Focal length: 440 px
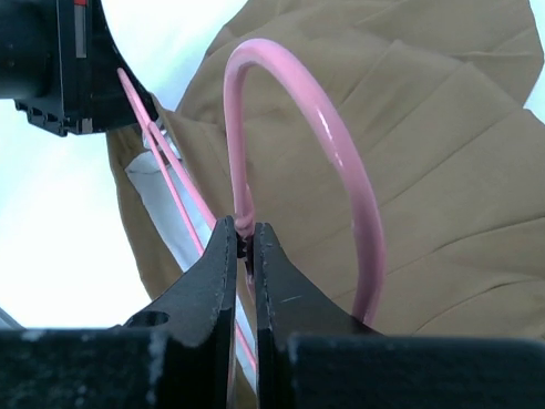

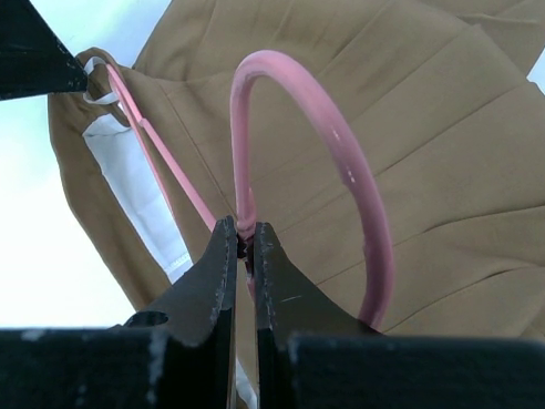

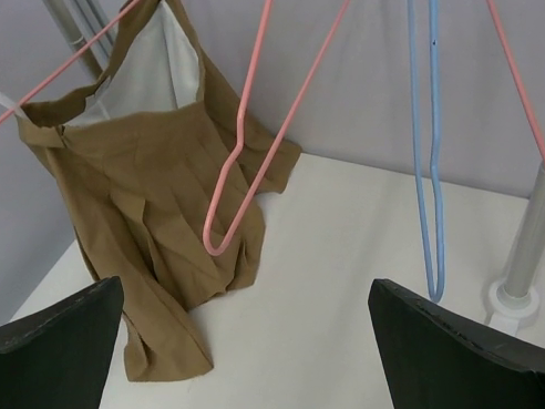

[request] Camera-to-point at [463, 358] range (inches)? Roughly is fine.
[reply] It's roughly 3 in from the lens.
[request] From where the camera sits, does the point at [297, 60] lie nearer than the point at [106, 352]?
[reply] no
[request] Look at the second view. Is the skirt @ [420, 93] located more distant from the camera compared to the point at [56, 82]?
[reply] yes
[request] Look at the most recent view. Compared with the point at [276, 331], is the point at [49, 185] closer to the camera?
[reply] no
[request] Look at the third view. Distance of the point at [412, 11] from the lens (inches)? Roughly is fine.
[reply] Around 21 in.
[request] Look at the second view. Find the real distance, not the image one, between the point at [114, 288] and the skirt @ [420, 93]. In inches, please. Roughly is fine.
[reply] Around 11 in.
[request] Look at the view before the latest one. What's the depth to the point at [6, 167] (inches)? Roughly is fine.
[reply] Close to 15 in.
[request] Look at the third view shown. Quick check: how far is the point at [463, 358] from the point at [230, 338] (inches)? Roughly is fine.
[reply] About 21 in apart.
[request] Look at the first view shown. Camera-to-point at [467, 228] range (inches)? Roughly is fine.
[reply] It's roughly 13 in from the lens.
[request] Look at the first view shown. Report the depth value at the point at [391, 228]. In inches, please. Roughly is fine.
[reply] Around 14 in.
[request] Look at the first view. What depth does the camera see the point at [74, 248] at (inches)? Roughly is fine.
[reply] I'd estimate 16 in.
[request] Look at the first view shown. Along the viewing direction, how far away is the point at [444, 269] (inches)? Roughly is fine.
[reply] 13 in from the camera.
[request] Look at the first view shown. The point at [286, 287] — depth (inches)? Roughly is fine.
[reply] 4 in.
